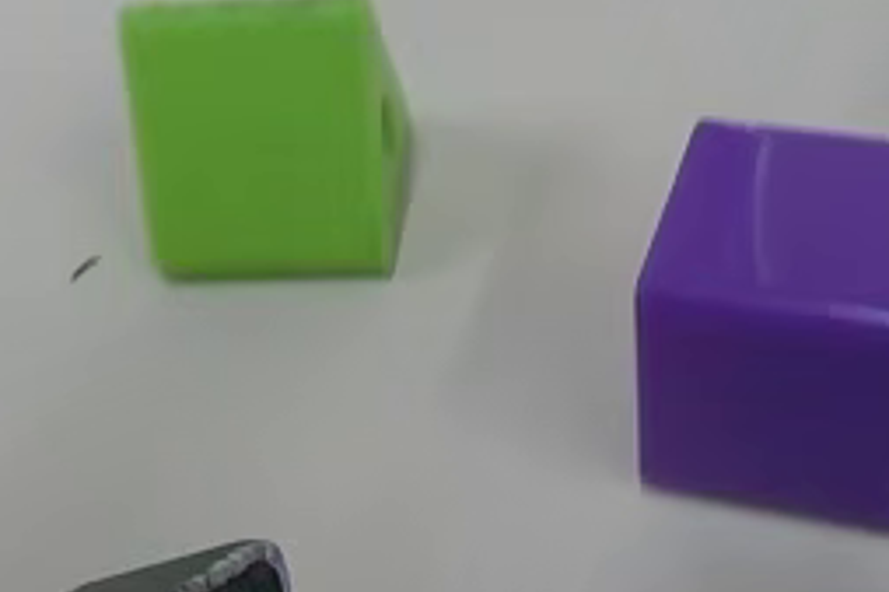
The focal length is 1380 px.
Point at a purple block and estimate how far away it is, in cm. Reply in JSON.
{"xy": [803, 271], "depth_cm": 12.4}
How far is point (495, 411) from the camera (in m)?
0.15
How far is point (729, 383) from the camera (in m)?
0.13
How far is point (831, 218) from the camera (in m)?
0.13
